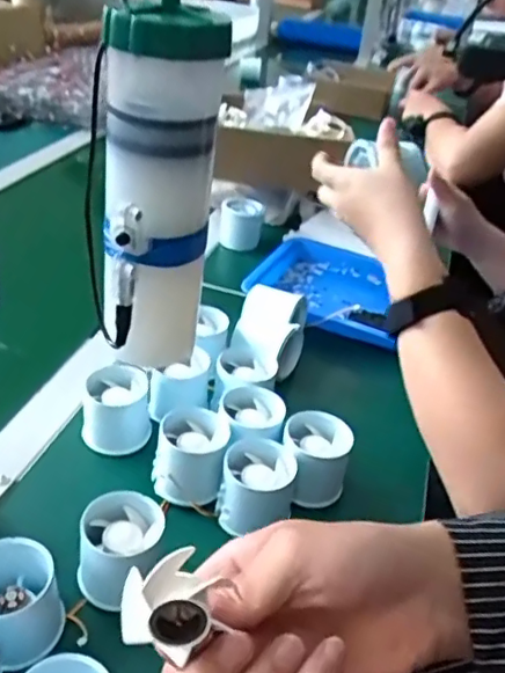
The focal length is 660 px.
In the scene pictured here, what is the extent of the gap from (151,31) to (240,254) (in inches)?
23.25

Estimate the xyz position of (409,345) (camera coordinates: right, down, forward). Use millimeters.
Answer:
(119, 7, 502)

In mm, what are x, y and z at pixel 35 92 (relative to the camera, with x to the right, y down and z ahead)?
(-437, -492, 1308)

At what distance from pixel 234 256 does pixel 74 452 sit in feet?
1.351

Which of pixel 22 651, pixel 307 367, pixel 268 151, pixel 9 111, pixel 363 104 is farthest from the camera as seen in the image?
pixel 363 104

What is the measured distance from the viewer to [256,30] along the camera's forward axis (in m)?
2.482

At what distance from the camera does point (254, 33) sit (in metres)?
2.493

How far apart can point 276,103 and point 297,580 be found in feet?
2.847

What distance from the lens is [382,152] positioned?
22.41 inches

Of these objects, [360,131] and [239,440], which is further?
[360,131]

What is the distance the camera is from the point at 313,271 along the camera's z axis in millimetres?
845

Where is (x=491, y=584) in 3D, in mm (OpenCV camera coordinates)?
(113, 117, 317)

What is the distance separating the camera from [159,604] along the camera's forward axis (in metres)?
0.256

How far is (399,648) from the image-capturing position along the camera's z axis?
0.300 metres

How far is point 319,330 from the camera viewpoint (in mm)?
721

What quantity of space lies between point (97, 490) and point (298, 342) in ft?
0.759

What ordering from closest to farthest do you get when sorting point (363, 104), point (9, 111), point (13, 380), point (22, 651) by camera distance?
point (22, 651) < point (13, 380) < point (9, 111) < point (363, 104)

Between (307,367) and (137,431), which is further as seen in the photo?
(307,367)

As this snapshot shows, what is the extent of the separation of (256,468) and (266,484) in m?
0.017

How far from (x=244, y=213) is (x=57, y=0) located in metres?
1.459

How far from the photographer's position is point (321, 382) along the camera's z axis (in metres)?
0.656

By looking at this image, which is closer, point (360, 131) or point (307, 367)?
point (307, 367)

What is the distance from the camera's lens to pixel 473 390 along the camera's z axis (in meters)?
0.472
